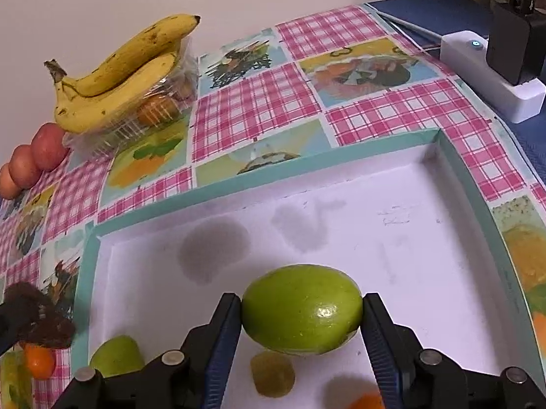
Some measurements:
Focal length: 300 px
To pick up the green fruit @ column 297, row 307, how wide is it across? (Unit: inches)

Looks like 1.8 in.

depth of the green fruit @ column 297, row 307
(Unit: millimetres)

Around 104 mm.

